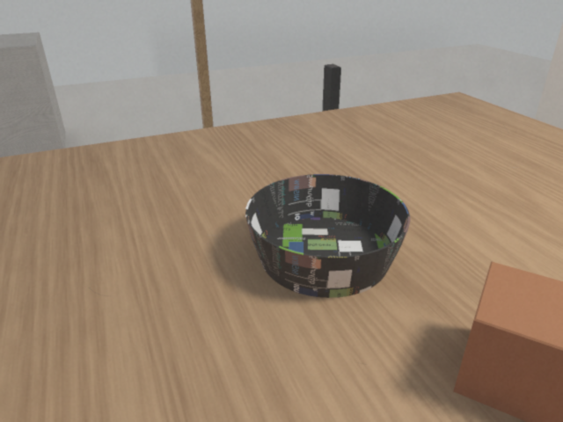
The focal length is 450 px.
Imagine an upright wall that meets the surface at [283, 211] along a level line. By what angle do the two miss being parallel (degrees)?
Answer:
15 degrees
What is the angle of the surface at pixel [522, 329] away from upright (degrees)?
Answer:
89 degrees
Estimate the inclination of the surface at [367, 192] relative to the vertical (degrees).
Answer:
11 degrees
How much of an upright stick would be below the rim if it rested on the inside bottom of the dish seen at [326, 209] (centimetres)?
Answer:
3.2 cm
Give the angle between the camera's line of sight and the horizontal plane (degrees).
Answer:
30 degrees
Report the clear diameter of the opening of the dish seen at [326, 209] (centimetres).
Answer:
10.1 cm
